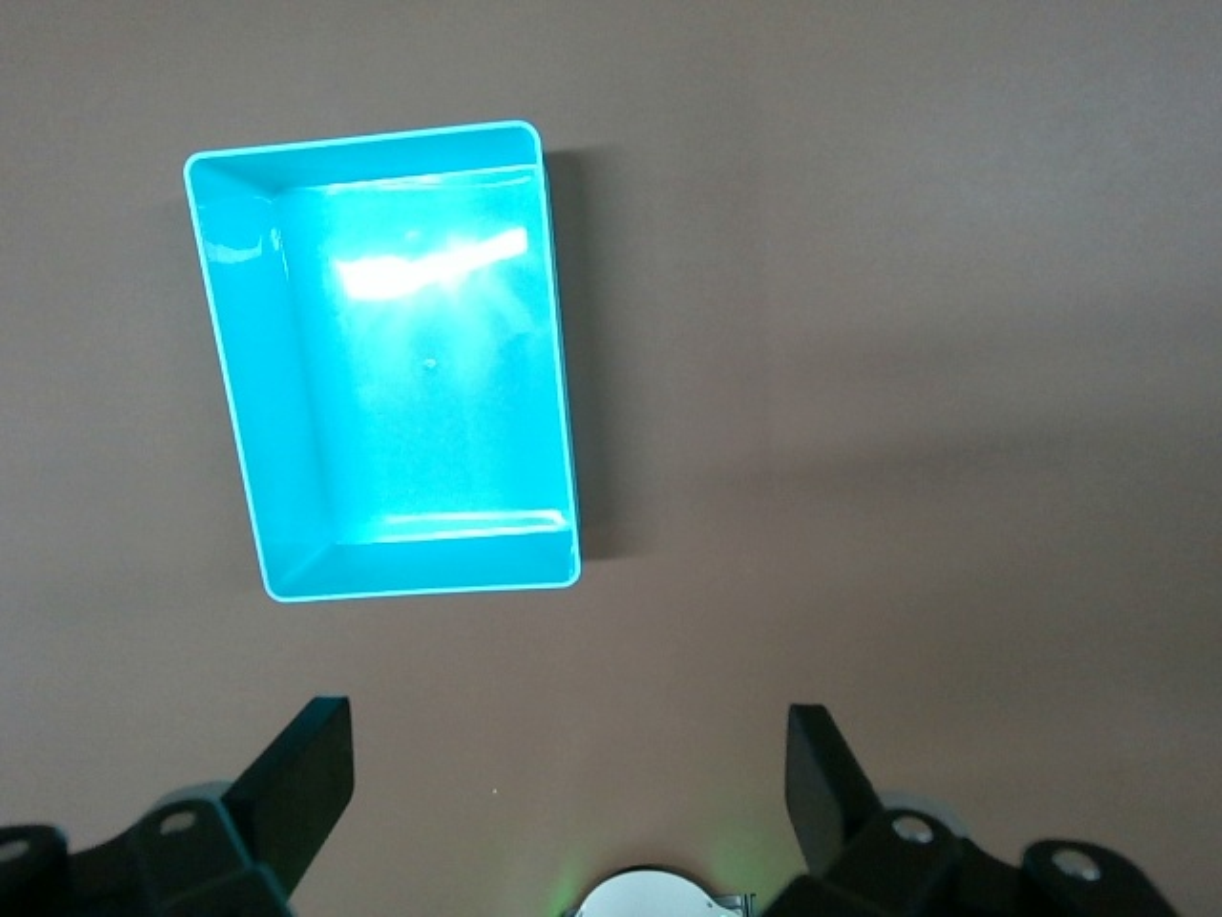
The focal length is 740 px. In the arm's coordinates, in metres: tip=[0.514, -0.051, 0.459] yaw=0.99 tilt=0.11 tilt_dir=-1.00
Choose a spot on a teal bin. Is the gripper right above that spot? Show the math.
Teal bin: pixel (361, 142)
Going straight down, the gripper lands at: (630, 436)
Offset right in the picture ≈ -0.170 m
Offset up in the picture ≈ 0.213 m
Picture right, in the arm's axes = (cos(yaw), sin(yaw)) = (cos(0.99), sin(0.99)) = (0.549, 0.836)
Picture up, in the arm's axes = (-sin(yaw), cos(yaw)) = (-0.836, 0.549)
Move = offset right × picture right + offset up × picture up = -0.170 × (0.549, 0.836) + 0.213 × (-0.836, 0.549) = (-0.271, -0.025) m
Goal = tip + move = (0.514, -0.051) + (-0.271, -0.025) = (0.243, -0.076) m
Length of the move = √((-0.271)² + (-0.025)²) = 0.272 m
Lined up (within 0.02 m)? 0.272 ≥ 0.02, so no
